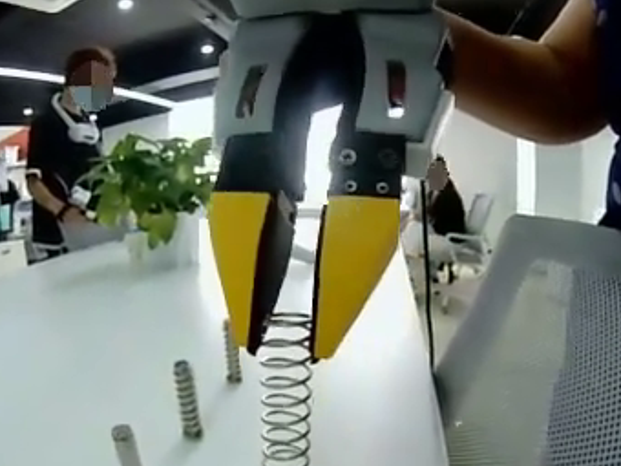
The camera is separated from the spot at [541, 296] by 25.4 cm.
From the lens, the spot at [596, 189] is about 338.1 cm away.
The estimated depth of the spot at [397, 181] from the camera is 11.0 cm.
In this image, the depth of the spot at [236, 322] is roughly 10.7 cm.
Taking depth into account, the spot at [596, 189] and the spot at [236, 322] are 457.4 cm apart.
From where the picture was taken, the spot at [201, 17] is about 382.5 cm away.
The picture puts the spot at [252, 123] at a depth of 12.6 cm.
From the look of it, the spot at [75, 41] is 354.9 cm from the camera.
